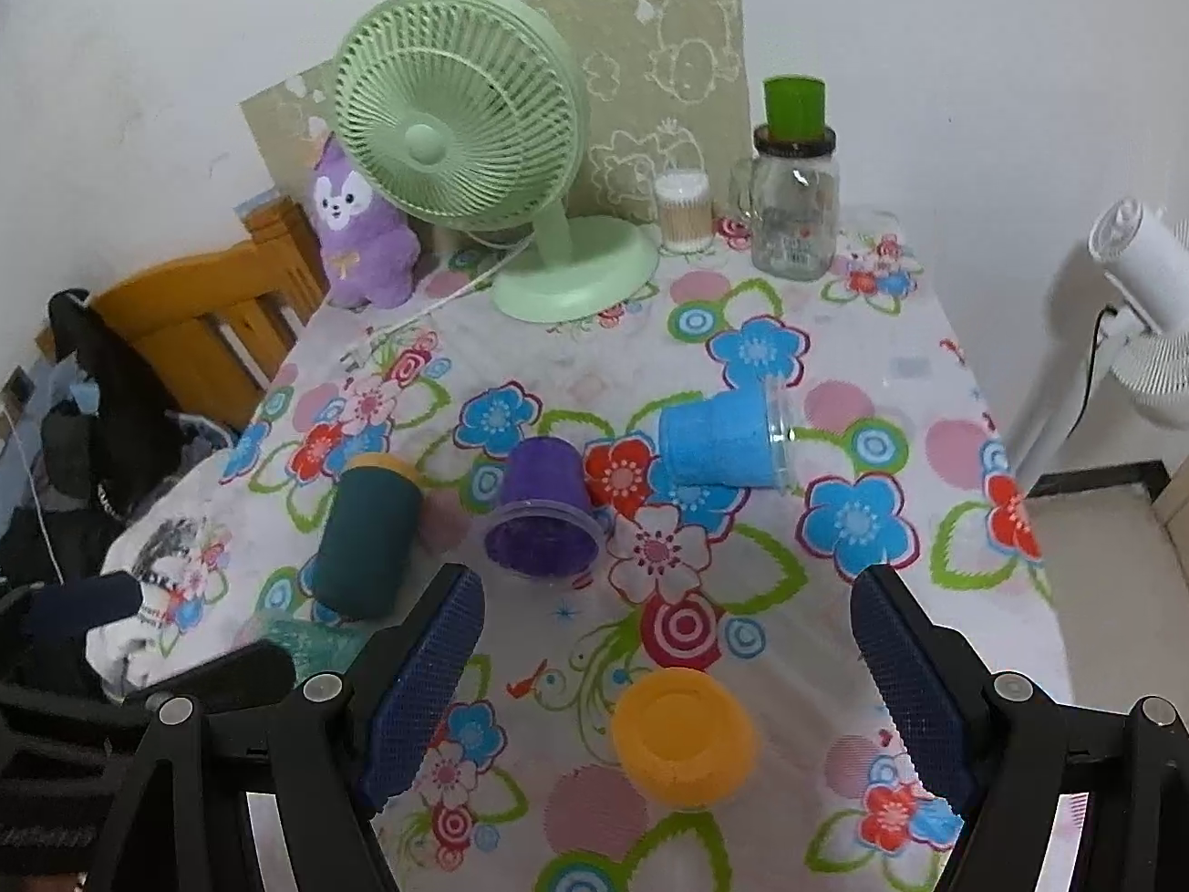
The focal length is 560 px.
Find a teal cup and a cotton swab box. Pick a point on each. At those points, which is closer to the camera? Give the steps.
Teal cup: pixel (310, 644), depth ~ 26.6 cm
Cotton swab box: pixel (685, 211), depth ~ 53.0 cm
Compare the depths: 26.6 < 53.0
Answer: teal cup
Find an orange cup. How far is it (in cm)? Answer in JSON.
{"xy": [685, 737], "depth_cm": 20.6}
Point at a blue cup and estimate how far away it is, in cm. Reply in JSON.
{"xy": [730, 439], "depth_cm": 33.3}
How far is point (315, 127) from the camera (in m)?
0.51
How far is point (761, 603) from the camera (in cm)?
32.0
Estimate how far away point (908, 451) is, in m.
0.38
